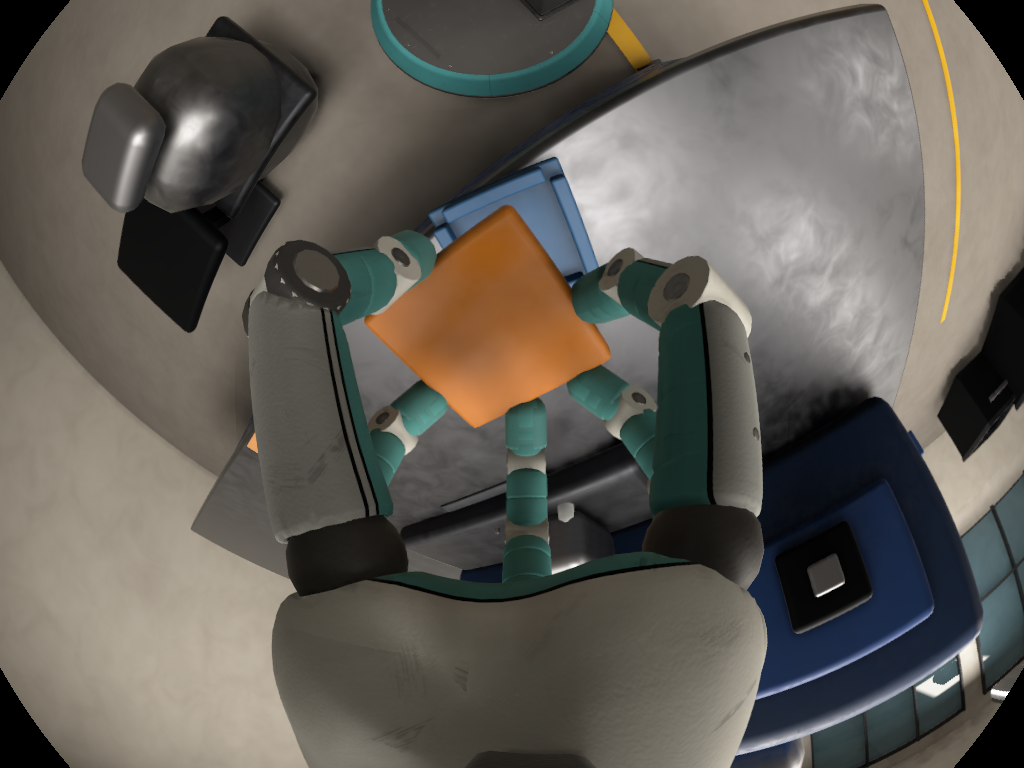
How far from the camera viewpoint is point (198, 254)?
637mm

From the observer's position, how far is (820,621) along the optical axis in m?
0.318

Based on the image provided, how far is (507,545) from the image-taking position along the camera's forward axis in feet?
0.434

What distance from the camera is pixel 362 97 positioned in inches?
30.63

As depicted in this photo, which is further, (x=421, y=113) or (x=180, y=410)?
(x=180, y=410)

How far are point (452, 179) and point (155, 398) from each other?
2777 mm

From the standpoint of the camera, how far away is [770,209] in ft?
0.925

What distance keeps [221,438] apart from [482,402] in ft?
9.560

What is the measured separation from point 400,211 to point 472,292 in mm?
1168

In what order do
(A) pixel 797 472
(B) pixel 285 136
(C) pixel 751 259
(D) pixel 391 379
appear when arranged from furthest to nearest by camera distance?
(B) pixel 285 136
(A) pixel 797 472
(D) pixel 391 379
(C) pixel 751 259

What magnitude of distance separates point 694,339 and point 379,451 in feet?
0.369

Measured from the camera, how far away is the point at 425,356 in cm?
13.3

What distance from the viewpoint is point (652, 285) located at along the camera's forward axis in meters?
0.074

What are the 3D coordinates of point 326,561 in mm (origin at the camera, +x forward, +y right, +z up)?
(37, -24, -23)

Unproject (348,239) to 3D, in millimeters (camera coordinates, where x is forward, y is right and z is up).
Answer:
(1128, -601, 531)

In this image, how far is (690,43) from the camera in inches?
24.67

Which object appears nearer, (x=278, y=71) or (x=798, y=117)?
(x=798, y=117)

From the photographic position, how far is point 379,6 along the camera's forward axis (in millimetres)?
438

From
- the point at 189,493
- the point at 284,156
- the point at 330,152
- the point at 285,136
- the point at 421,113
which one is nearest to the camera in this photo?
the point at 285,136

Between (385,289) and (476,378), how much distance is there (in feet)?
0.215

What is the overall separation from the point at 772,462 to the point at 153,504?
12.914 feet

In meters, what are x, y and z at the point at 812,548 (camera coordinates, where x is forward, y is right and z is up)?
(0.402, 0.516, -0.282)
